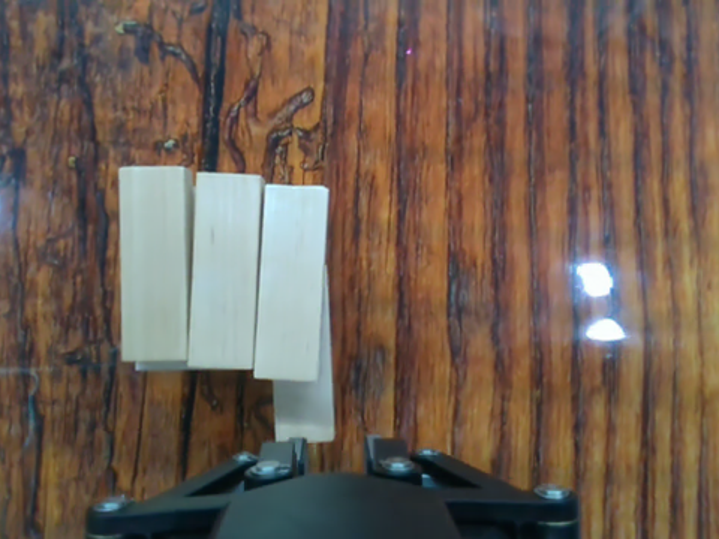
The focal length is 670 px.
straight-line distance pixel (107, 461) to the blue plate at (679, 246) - not in frame
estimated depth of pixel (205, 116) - 34.6 centimeters
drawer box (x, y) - not found
